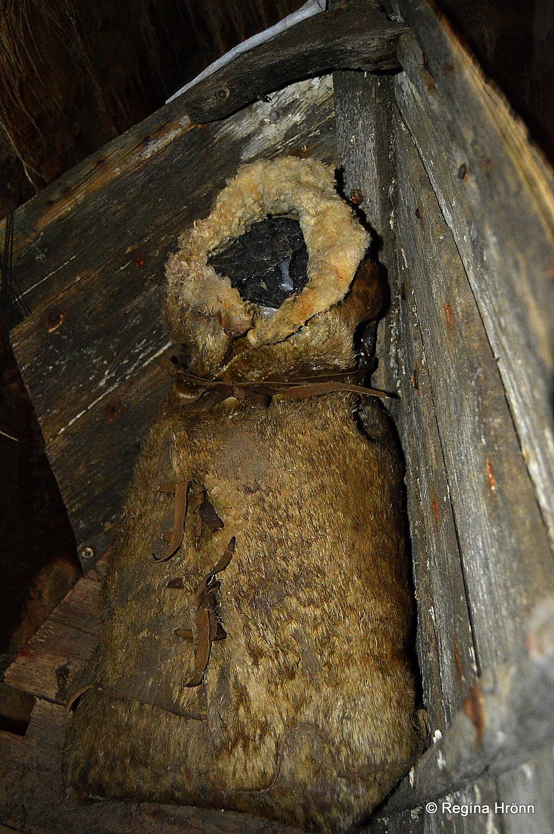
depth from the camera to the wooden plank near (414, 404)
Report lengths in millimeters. It's roughly 958 mm from the lens.
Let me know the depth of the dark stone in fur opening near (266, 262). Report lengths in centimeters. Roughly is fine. 94 cm, roughly.
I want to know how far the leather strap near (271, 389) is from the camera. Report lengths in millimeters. About 948 mm from the camera.
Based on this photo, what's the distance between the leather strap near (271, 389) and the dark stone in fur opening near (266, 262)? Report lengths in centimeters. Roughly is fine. Best guess: 15 cm.
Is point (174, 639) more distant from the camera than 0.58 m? Yes
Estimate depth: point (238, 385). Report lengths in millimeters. About 949 mm.
